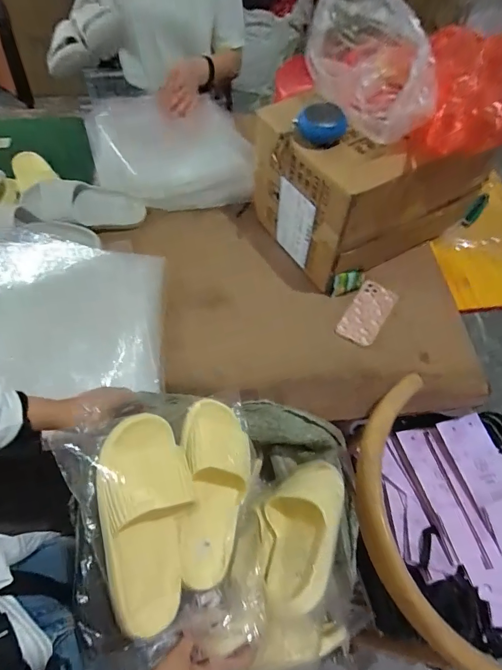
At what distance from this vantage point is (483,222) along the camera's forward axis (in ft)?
3.327

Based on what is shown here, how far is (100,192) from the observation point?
90.6 cm

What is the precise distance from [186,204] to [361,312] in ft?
1.560

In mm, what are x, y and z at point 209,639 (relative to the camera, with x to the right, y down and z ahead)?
(-48, 354, 380)

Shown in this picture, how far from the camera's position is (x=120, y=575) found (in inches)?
14.69

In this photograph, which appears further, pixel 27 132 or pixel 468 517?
pixel 27 132

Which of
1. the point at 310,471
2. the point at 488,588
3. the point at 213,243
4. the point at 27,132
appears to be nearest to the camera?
the point at 310,471

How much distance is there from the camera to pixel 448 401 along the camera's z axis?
71.6 cm

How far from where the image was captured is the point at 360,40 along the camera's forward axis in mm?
728

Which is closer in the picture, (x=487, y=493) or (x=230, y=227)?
(x=487, y=493)

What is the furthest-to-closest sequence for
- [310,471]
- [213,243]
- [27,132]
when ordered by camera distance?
[27,132] → [213,243] → [310,471]

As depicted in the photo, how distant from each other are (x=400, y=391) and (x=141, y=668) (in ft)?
1.822

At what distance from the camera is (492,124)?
2.203ft

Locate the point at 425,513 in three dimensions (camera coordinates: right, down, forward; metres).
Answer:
(0.337, 0.349, 0.687)

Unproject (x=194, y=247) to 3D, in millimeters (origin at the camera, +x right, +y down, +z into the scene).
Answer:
(-134, -187, 918)

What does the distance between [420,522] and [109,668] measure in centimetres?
58.2

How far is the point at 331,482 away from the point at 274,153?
59.0 cm

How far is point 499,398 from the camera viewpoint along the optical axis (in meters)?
1.432

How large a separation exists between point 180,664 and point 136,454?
0.787ft

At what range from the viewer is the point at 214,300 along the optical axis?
82.7 centimetres

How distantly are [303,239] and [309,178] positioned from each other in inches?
4.98

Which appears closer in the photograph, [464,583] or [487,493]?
[464,583]

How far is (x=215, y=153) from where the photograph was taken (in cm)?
124.7
